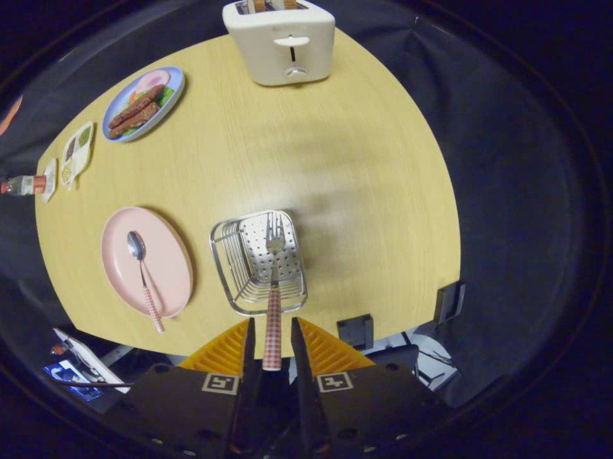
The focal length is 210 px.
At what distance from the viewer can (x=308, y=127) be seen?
0.863 feet

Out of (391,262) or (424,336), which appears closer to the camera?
(391,262)

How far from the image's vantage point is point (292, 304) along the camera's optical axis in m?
0.282

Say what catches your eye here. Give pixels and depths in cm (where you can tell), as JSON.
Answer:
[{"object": "rectangular chrome wire cutlery holder", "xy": [223, 252]}, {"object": "cream two-slot toaster", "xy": [280, 44]}, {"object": "pale wooden tabletop", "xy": [370, 191], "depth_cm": 27.5}, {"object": "red cap", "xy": [4, 188]}, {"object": "round pink plate", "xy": [172, 268], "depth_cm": 26.5}, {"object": "matching checked handle", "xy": [152, 307], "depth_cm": 23.8}]

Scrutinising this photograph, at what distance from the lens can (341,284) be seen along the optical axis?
0.280 metres

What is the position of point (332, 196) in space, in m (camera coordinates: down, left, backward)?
(-0.051, -0.035, -0.272)

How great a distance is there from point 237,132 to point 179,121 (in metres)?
0.116

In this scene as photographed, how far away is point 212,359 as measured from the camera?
0.247 feet

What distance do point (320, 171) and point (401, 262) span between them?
19.2cm

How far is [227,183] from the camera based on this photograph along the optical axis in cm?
26.4

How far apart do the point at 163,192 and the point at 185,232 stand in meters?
0.083

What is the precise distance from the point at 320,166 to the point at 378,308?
10.17 inches

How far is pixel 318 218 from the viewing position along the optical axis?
0.892 feet

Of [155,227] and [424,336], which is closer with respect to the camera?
[155,227]

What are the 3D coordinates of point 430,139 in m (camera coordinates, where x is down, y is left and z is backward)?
(-0.176, -0.224, -0.274)

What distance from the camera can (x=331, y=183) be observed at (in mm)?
271

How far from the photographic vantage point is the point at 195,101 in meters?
0.243

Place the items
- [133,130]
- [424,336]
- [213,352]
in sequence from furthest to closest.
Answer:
[424,336]
[133,130]
[213,352]
